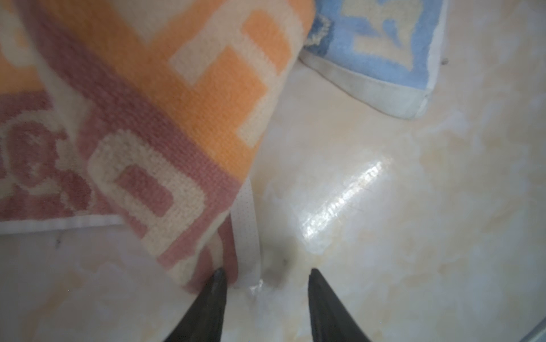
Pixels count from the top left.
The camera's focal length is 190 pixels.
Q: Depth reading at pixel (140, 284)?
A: Approx. 4.4 inches
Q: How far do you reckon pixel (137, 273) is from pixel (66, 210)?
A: Approx. 2.0 inches
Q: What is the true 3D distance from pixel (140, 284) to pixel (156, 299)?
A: Approx. 0.5 inches
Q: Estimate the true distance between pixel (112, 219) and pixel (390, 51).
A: Approx. 6.9 inches
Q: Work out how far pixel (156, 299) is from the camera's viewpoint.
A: Approx. 4.4 inches
